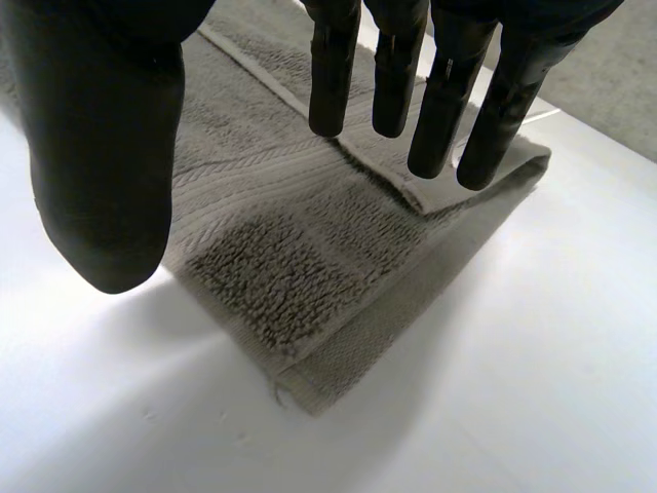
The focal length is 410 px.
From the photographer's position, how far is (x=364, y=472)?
0.357ft

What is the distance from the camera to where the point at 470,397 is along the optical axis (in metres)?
0.138

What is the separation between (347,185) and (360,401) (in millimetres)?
112

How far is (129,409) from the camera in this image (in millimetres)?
102

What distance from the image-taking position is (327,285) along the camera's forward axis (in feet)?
0.503

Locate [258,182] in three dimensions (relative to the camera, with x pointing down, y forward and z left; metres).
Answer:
(-0.028, 0.184, 0.030)

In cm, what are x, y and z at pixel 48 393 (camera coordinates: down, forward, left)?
(3.7, 9.9, 6.8)

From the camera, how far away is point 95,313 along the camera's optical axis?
0.117 metres

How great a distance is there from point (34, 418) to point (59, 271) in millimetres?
45

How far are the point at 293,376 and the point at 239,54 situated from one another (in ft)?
0.725

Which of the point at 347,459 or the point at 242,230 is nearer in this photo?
the point at 347,459

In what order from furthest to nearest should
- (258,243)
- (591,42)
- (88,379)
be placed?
(591,42) > (258,243) > (88,379)

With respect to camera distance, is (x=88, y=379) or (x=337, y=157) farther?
(x=337, y=157)

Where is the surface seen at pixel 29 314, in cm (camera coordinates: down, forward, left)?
(2.0, 11.1, 8.2)

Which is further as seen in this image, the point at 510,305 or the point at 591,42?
the point at 591,42

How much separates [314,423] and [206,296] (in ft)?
0.172

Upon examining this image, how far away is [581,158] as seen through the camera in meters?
0.393

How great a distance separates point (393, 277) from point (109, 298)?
105mm

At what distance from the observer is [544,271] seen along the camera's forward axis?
212 mm

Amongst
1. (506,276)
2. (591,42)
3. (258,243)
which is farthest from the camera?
(591,42)

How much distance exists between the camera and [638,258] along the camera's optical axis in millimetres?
261

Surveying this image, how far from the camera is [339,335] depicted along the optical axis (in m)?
0.139

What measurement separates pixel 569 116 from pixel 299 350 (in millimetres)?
547
